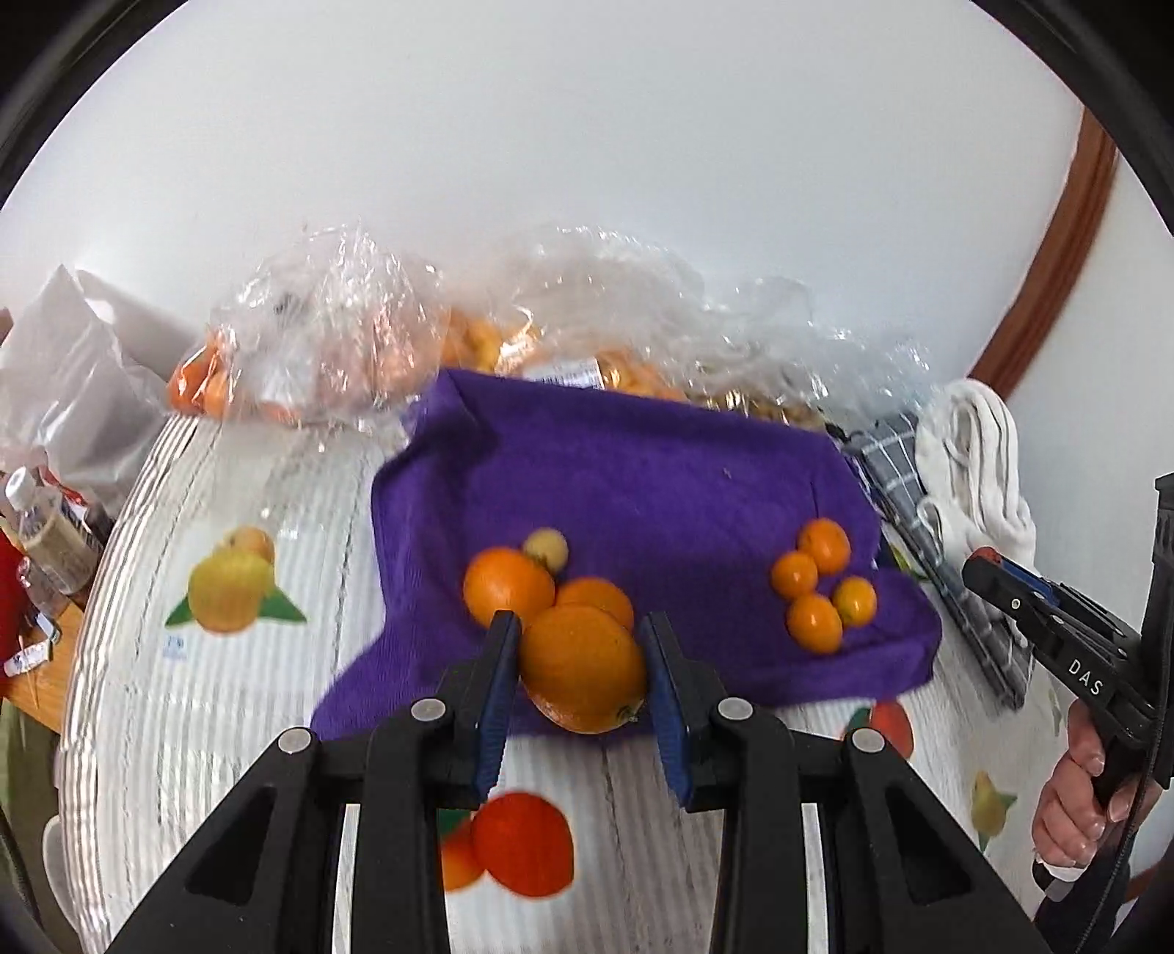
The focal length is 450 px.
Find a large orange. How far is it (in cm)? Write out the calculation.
Location: (588, 591)
Endpoints: (563, 585), (633, 611)
Apparent size = sqrt((633 - 563)^2 + (611 - 585)^2) = 75 px
Actual size ≈ 3.5 cm
Distance = focal length * actual size / apparent size = 450 * 3.5 / 75 = 21.0 cm
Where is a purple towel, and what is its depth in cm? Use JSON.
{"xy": [674, 501], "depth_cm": 30.2}
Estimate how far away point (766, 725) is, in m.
0.068
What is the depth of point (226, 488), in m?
0.218
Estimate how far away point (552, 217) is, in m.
0.309
